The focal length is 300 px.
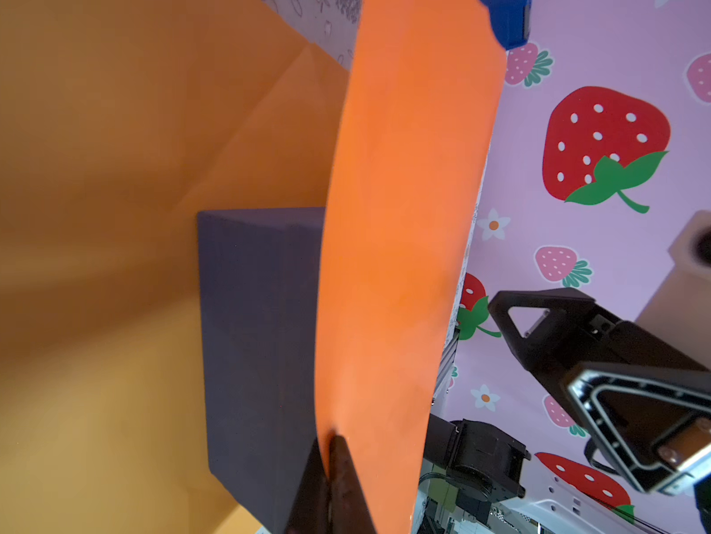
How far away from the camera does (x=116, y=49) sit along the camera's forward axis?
0.084 meters

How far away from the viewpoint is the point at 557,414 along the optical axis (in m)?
0.668

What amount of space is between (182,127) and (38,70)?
3.8 cm

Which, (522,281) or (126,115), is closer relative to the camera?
(126,115)

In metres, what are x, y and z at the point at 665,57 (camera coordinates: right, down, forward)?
(0.484, -0.306, 0.531)

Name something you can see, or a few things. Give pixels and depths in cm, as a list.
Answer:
- gift box (257, 333): 10.4 cm

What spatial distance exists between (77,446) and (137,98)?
110mm

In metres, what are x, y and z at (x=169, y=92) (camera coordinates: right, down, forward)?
(-0.064, -0.055, 0.099)

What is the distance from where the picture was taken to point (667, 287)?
209 mm

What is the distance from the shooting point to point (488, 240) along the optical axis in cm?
69.1

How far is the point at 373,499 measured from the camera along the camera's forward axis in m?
0.133

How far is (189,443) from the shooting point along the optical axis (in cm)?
13.0

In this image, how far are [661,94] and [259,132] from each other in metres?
0.695

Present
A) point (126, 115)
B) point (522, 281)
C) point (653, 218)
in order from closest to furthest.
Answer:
point (126, 115) < point (653, 218) < point (522, 281)

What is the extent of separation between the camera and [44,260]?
0.253 feet

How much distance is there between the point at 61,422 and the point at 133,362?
0.083 ft

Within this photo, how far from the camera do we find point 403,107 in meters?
0.073

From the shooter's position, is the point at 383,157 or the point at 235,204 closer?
the point at 383,157
